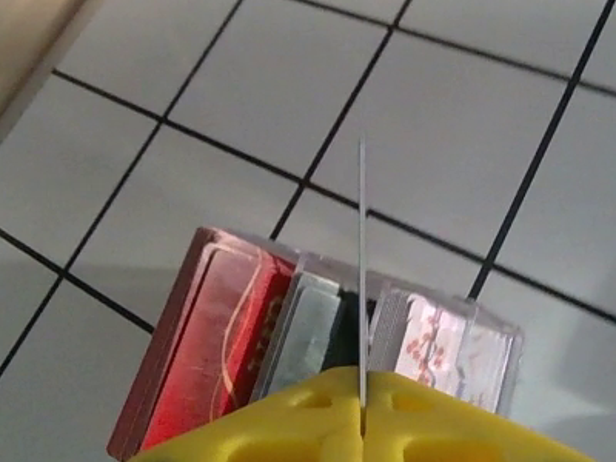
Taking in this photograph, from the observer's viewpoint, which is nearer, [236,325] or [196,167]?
[236,325]

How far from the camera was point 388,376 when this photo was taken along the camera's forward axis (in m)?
0.09

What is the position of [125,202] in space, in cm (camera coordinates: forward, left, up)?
(34.2, 10.0, 1.6)

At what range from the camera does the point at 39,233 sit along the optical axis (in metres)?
0.35

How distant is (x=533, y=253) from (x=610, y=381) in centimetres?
6.0

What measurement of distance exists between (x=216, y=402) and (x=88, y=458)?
0.12 meters

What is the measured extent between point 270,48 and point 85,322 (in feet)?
0.58

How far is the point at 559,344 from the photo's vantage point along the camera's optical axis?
24.9 centimetres

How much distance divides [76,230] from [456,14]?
23.9 centimetres

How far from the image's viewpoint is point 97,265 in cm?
33.4

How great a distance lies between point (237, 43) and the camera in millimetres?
353

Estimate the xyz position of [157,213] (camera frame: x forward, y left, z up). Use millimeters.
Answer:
(333, 80, 10)

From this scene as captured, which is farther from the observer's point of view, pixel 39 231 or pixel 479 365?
pixel 39 231

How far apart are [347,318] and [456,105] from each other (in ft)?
0.42

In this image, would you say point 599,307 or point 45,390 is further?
point 45,390

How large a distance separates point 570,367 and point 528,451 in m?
0.20

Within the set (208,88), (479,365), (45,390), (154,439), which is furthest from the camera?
(208,88)

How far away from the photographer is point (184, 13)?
37.4 cm

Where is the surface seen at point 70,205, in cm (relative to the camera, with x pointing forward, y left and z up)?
(35.3, 13.4, 1.5)

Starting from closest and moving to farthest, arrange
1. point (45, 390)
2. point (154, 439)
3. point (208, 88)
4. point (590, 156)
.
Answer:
point (154, 439)
point (590, 156)
point (45, 390)
point (208, 88)

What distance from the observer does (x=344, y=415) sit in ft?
0.26

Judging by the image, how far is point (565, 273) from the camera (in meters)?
0.26

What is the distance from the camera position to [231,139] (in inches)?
13.11
